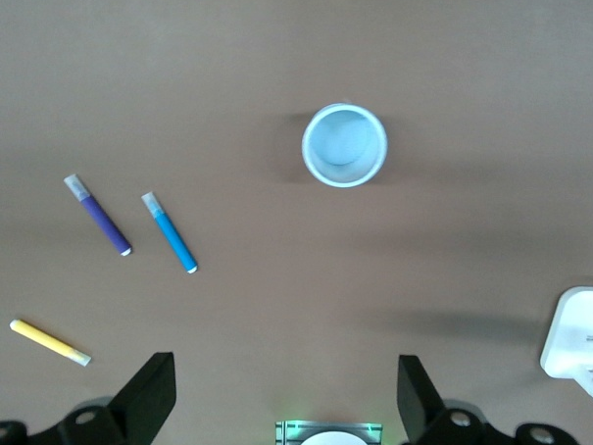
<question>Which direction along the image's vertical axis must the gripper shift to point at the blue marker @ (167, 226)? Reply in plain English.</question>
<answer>Move up in the image.</answer>
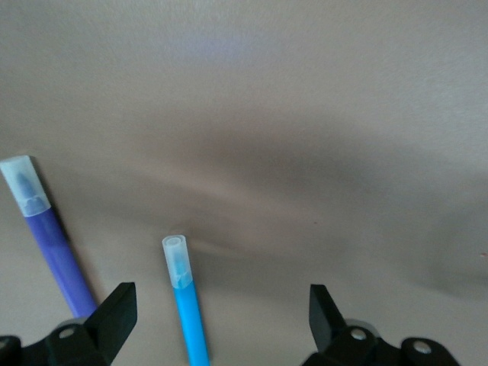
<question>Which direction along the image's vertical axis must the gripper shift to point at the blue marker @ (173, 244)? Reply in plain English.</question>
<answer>Move up in the image.</answer>
